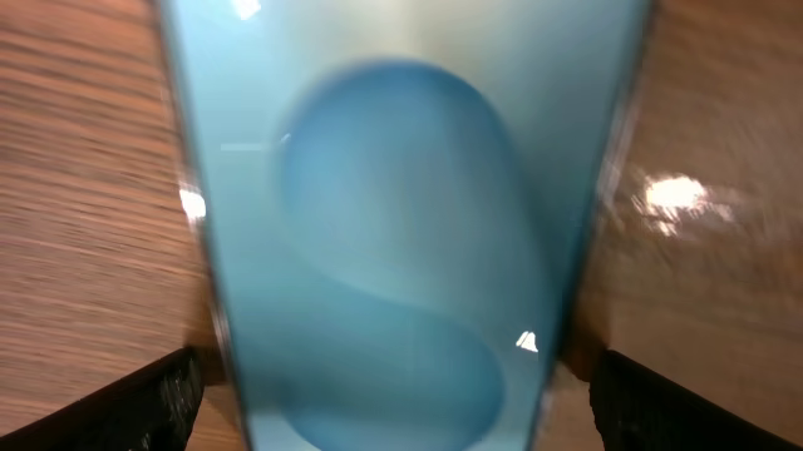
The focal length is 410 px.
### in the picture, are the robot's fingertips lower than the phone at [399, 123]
Yes

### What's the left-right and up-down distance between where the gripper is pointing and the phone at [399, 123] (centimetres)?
Right by 0.1 centimetres, then up by 5.7 centimetres

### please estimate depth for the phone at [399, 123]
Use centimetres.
7.1 centimetres

